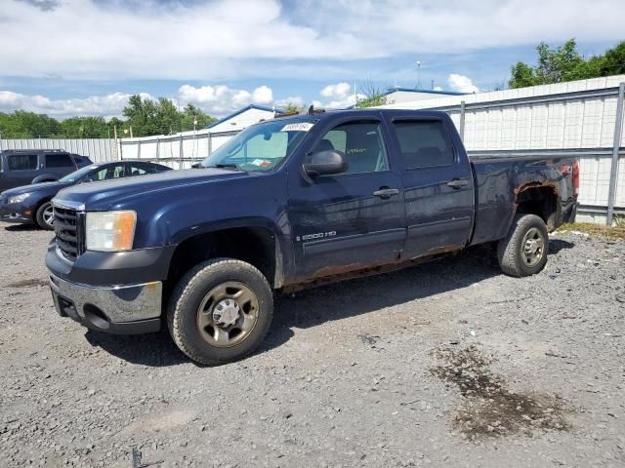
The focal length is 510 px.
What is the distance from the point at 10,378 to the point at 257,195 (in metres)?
2.27

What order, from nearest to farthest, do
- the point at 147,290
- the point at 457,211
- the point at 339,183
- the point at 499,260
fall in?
the point at 147,290
the point at 339,183
the point at 457,211
the point at 499,260

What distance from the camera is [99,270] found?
3.47m

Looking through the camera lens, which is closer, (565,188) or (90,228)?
(90,228)

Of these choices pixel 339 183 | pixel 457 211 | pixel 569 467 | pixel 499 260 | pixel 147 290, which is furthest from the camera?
pixel 499 260

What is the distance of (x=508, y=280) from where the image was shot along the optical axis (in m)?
6.06

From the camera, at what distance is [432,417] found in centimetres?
316

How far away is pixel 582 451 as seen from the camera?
9.11ft

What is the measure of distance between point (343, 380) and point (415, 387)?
0.51 m

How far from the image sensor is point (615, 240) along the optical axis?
312 inches

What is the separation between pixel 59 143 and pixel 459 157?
2990 centimetres

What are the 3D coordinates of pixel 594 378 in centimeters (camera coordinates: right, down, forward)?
(198, 102, 360)

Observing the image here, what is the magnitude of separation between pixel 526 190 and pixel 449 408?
3637 mm

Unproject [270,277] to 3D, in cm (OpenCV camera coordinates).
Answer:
(-34, 36, 425)

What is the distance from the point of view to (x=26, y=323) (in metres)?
4.91

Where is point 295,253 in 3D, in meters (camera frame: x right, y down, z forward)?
(-0.14, 0.15, 4.11)

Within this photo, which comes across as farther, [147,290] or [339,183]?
[339,183]

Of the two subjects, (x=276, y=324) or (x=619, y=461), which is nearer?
(x=619, y=461)

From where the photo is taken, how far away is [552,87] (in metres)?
9.34

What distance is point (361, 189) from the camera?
14.5ft

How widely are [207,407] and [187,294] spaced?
30.7 inches

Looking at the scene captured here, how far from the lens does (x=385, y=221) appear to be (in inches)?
180

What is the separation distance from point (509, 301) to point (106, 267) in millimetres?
3946
